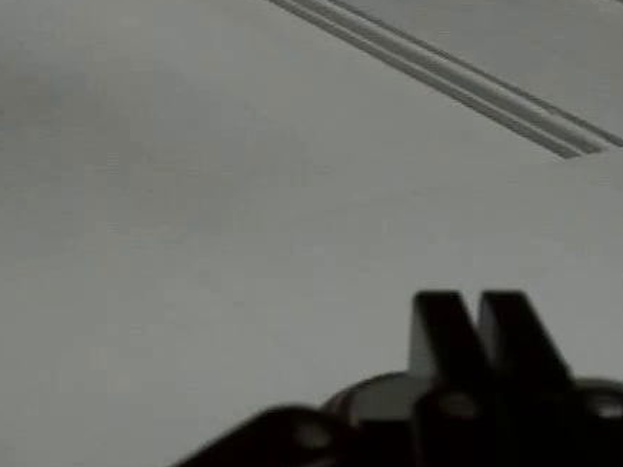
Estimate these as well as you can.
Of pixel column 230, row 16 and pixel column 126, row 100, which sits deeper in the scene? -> pixel column 230, row 16
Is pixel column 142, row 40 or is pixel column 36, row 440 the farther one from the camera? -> pixel column 142, row 40
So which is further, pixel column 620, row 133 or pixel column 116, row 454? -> pixel column 620, row 133
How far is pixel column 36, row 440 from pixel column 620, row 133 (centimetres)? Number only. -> 38.8
